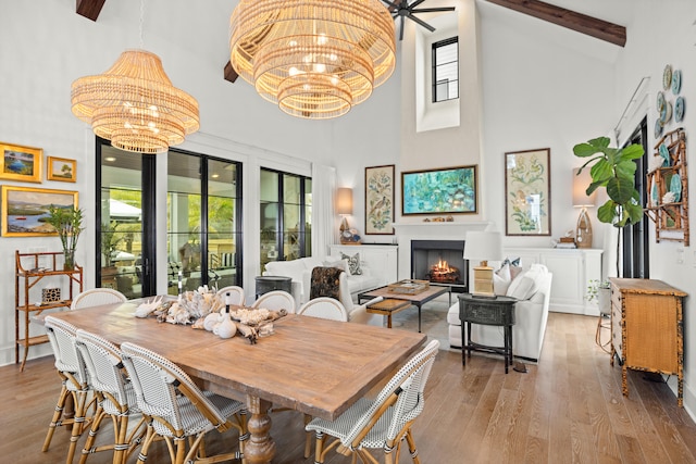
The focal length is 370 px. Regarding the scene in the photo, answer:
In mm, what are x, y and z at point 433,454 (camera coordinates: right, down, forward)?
(509, 1329, 2188)

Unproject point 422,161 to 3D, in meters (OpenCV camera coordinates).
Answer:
(1.44, -1.37, 7.10)

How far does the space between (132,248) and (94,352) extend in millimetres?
3416

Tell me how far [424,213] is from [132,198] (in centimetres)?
492

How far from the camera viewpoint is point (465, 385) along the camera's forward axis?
10.4ft

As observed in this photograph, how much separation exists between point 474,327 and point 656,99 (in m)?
2.78

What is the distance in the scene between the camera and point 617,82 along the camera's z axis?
550cm

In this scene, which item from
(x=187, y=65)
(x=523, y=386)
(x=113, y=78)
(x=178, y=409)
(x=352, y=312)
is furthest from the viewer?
(x=187, y=65)

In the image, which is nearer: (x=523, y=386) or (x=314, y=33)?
(x=314, y=33)

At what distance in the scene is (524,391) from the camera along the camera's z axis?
3041mm

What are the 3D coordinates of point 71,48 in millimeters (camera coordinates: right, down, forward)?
(-3178, -2110, 4215)

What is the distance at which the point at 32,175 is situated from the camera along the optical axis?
3865 millimetres

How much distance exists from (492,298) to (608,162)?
171 cm

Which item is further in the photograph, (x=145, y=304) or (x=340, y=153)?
(x=340, y=153)

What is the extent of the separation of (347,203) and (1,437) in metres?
6.63

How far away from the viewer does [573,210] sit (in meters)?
6.19

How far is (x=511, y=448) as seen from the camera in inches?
88.4

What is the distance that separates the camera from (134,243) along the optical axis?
4.90 meters

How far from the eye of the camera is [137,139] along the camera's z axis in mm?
2910

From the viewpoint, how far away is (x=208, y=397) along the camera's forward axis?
2051mm

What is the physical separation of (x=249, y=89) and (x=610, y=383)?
21.4 feet

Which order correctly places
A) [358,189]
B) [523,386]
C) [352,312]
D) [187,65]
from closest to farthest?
[523,386], [352,312], [187,65], [358,189]
